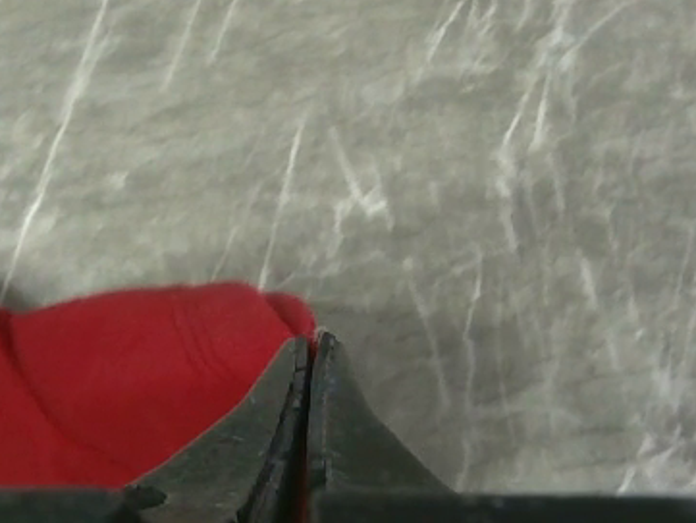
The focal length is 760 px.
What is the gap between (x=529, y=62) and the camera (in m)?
0.347

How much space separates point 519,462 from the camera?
0.321 metres

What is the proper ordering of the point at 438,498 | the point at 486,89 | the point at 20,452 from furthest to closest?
the point at 486,89
the point at 20,452
the point at 438,498

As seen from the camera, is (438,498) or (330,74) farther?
(330,74)

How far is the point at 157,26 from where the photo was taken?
364 mm

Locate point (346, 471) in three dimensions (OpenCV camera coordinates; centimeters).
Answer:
(0.0, 2.3, 8.4)

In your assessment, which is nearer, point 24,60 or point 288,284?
point 288,284

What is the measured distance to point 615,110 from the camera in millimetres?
341

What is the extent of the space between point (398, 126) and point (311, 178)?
1.82 inches

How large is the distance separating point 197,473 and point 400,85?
28.9 cm

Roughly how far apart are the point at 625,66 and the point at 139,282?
0.241m

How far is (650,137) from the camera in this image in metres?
0.338

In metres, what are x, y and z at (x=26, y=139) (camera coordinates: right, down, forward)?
(-0.154, -0.058, 0.360)

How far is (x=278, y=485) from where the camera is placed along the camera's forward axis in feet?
0.271

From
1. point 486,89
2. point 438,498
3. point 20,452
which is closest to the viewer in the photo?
point 438,498

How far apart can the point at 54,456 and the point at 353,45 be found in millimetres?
226

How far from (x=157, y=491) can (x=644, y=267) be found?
0.964 feet

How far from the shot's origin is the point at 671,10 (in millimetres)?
346

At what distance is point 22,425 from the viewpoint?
0.323m

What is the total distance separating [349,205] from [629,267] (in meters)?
0.125

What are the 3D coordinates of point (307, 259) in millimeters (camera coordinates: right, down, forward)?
(-18, -1, 341)

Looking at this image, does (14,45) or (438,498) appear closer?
(438,498)

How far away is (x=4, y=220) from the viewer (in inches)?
13.97
